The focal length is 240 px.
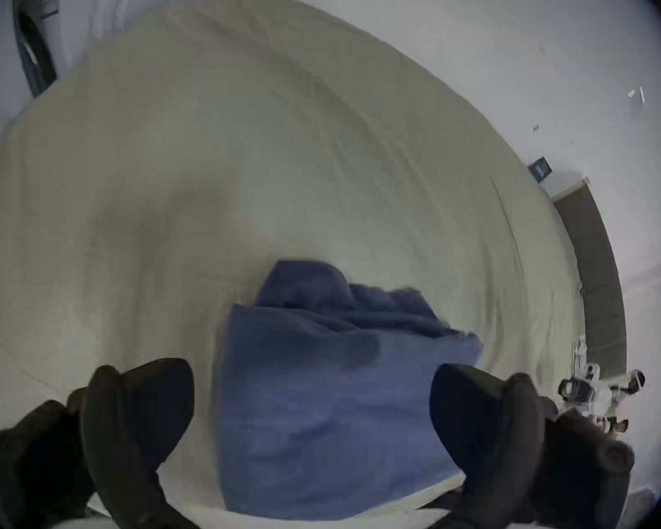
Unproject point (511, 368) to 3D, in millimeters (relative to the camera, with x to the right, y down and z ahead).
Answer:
(346, 199, 340)

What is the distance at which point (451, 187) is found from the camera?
0.327 metres

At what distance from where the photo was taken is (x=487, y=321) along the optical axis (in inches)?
12.21

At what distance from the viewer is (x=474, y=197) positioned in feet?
1.217

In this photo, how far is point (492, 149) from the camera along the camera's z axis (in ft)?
1.985

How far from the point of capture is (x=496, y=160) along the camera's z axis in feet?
1.898

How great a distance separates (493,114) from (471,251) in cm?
99.8

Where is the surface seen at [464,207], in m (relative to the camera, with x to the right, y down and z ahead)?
(0.216, -0.088, 0.335)

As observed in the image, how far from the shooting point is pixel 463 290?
29.0cm

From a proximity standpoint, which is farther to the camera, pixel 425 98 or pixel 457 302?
pixel 425 98

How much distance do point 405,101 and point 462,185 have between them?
7.04 inches

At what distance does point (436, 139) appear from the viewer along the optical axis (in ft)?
1.165

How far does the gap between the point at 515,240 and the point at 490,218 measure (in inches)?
6.15

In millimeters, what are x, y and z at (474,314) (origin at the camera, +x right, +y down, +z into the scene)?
(206, 72, 295)

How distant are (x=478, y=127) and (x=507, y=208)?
345 mm

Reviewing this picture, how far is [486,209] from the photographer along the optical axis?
0.391m

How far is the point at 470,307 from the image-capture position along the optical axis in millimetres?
292

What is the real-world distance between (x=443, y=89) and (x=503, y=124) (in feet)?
1.920

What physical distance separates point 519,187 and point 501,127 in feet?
1.461
